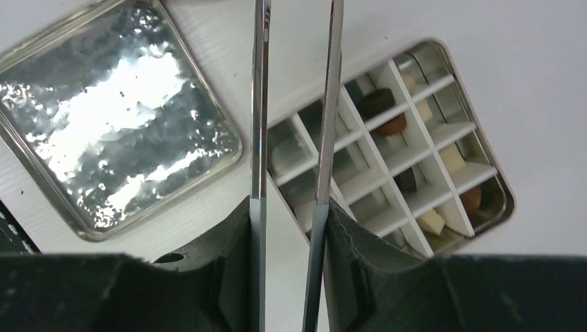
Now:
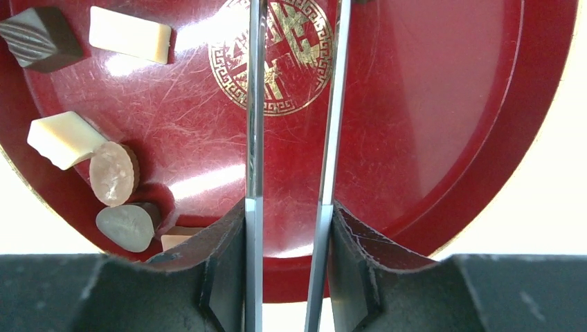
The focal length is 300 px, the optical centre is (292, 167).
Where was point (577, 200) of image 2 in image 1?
out of view
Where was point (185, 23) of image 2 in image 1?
out of view
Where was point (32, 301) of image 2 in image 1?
on the gripper
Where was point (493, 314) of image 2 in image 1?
on the gripper
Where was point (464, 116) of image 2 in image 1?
out of view
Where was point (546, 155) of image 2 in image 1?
out of view
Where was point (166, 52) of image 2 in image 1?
out of view
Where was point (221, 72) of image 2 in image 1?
out of view
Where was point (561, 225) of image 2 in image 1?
out of view
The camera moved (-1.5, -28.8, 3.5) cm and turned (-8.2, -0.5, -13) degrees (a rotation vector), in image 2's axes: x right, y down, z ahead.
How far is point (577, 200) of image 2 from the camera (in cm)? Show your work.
In image 1: out of view, so can't triangulate
Estimated depth ~ 20.0 cm
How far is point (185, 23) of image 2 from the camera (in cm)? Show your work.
In image 1: out of view, so can't triangulate
Estimated depth ~ 16.3 cm
